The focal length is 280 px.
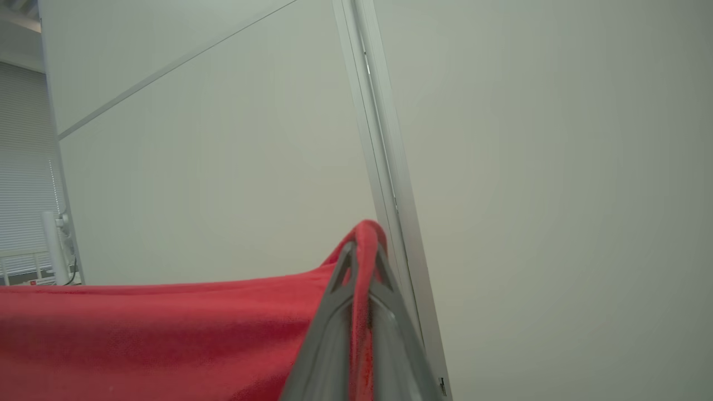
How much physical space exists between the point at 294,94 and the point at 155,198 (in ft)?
1.436

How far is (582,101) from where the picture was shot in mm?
365

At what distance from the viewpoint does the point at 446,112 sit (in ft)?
1.408

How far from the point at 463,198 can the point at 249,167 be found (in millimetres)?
412

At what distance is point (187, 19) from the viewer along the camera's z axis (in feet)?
1.840

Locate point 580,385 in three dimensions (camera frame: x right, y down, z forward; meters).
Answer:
(0.328, 0.239, 0.386)

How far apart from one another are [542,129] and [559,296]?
0.792 ft

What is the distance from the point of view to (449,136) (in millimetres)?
431

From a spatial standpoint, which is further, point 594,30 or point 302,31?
point 302,31

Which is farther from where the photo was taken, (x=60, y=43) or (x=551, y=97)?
(x=60, y=43)

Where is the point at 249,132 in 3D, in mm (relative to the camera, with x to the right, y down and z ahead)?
(-213, -179, 546)

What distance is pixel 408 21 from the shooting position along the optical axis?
0.432 meters

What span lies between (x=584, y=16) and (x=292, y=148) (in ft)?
1.585

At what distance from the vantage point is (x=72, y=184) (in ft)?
2.496

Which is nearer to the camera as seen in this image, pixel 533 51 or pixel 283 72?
pixel 533 51

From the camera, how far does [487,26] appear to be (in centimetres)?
39.7

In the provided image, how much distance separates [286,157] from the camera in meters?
0.527
